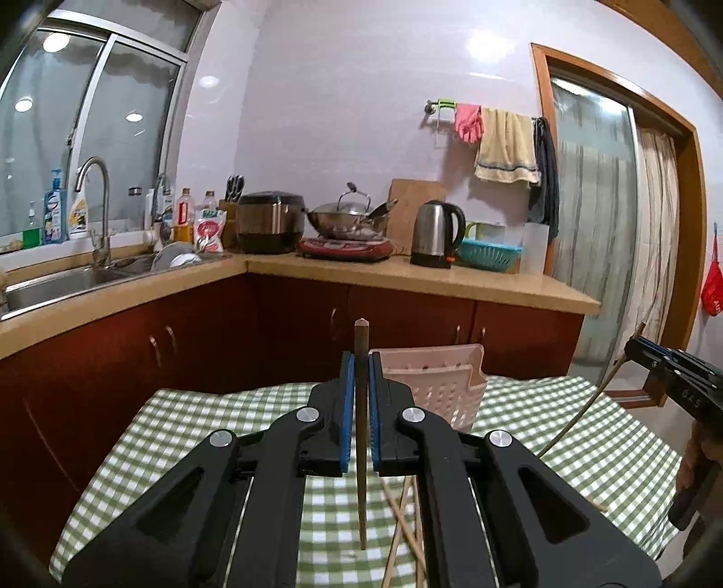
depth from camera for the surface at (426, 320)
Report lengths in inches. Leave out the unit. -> 30.0
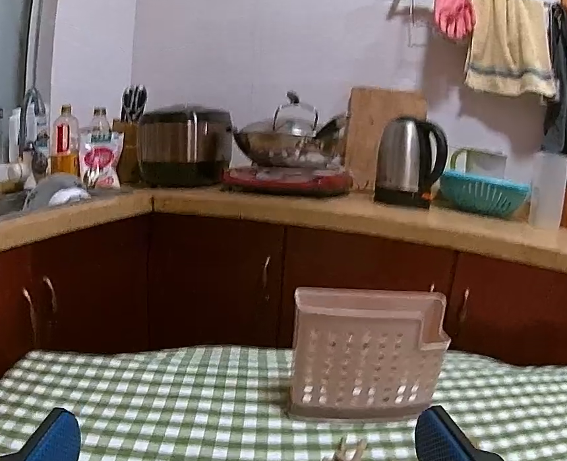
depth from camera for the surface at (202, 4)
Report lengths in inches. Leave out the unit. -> 57.7
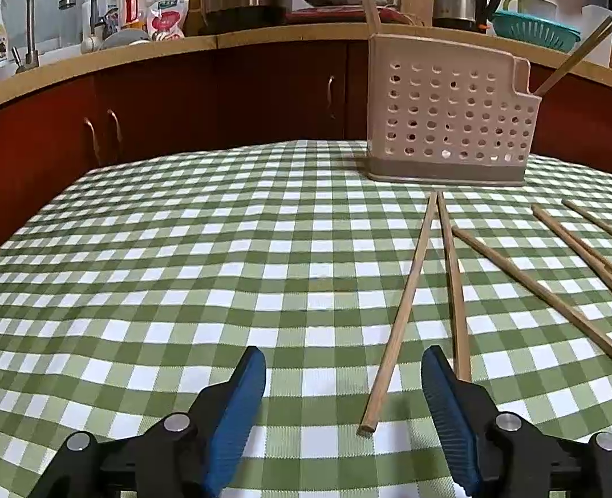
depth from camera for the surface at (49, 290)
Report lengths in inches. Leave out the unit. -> 8.4
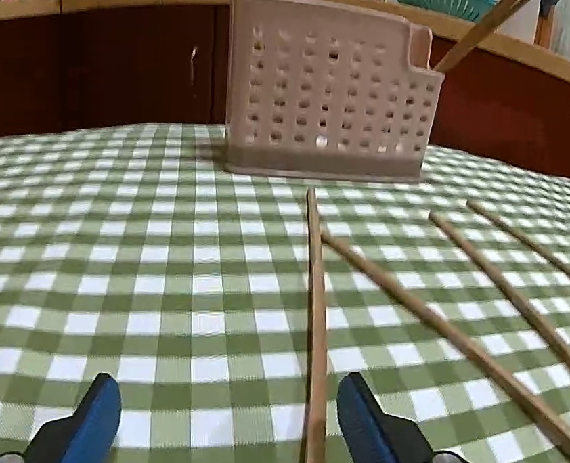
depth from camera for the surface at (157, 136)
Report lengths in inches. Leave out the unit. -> 16.2
